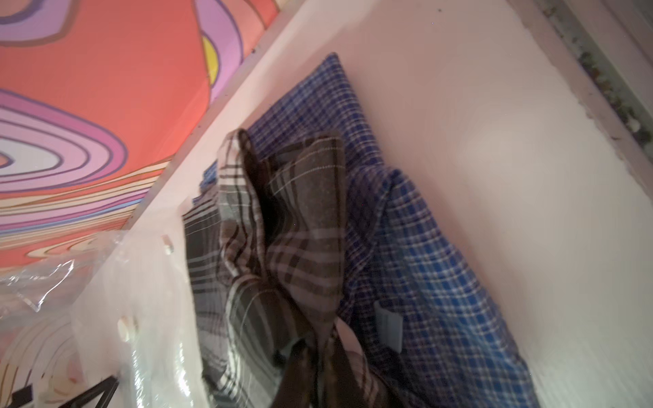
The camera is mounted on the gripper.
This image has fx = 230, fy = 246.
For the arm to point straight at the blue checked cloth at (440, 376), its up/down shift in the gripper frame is 4.2 cm down.
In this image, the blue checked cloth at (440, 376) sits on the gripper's right.
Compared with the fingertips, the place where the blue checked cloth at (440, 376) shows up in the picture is lower.
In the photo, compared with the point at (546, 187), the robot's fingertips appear lower.
